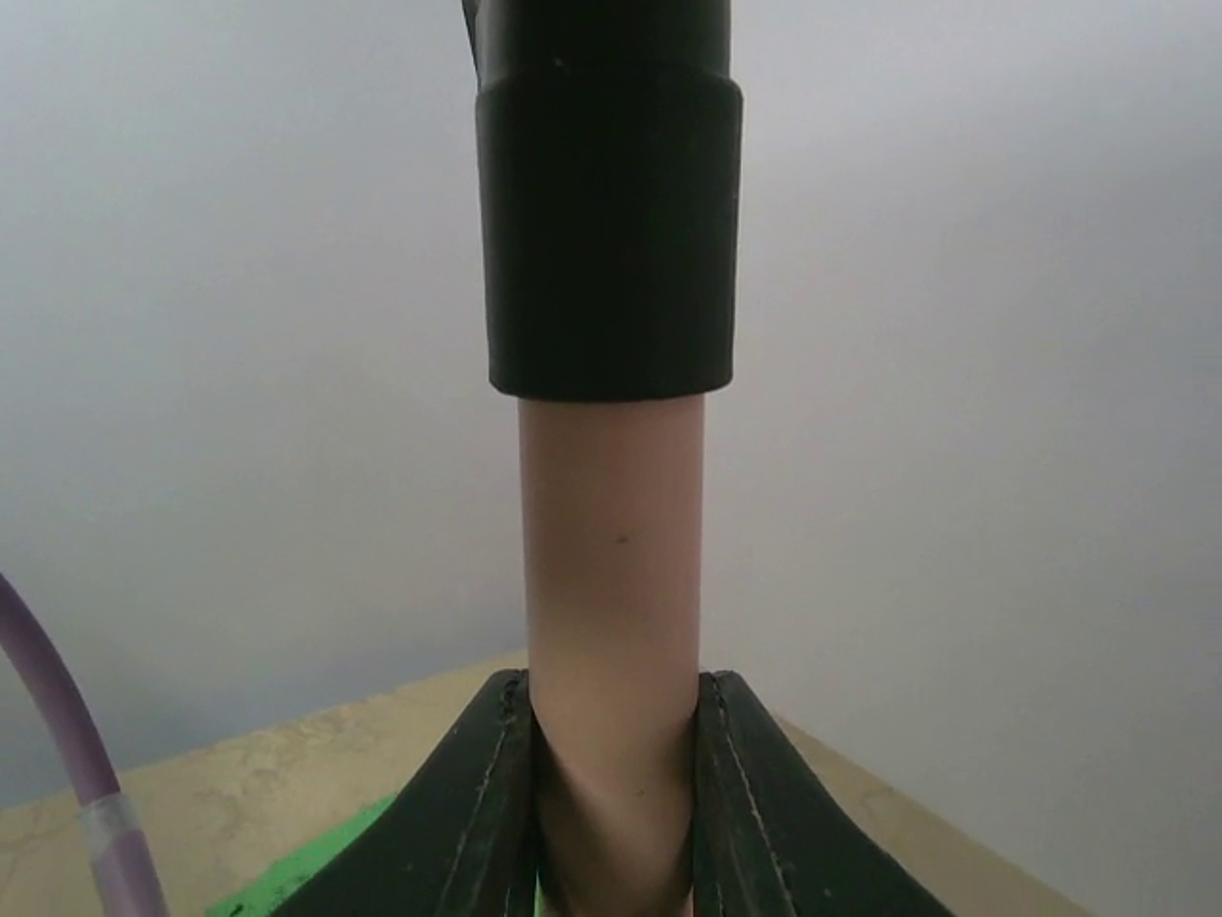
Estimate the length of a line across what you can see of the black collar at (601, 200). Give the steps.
Physical span ≈ 2.4 cm
Edge pixels: (482, 200), (737, 200)
Span in the image = 737 − 482 = 255 px
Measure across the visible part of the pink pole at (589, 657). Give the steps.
Physical span ≈ 1.8 cm
Edge pixels: (529, 657), (697, 657)
Span in the image = 697 − 529 = 168 px
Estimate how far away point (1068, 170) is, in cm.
44.2
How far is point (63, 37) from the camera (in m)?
0.536
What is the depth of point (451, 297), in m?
0.750
